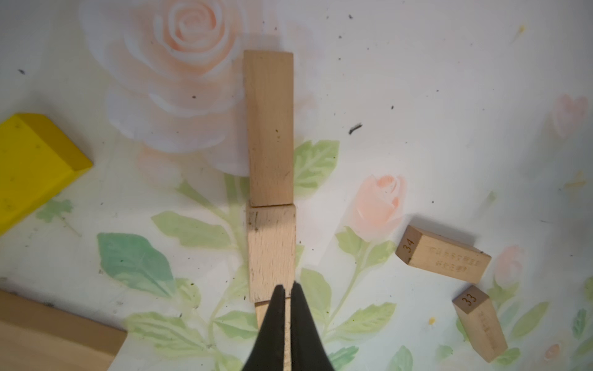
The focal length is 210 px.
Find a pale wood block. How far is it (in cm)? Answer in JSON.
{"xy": [429, 251], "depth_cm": 15.3}
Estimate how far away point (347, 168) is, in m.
0.139
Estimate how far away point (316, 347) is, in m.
0.062
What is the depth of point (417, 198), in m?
0.157
